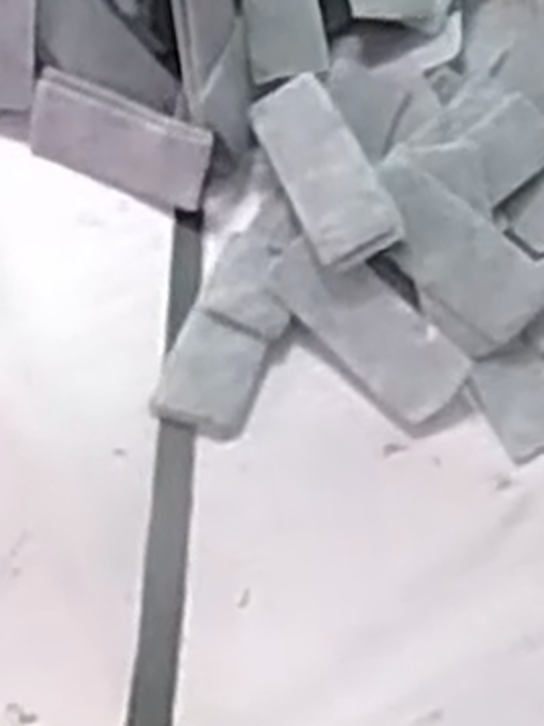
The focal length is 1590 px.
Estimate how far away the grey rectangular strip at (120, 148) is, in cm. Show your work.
Opposite edges: (32, 105), (206, 177)
Real span ~ 4.4 cm
Span in the image = sqrt((206 - 32)**2 + (177 - 105)**2) = 188 px
Distance from the camera = focal length * real span / span in the image = 1590 * 4.4 / 188 = 37.2 cm
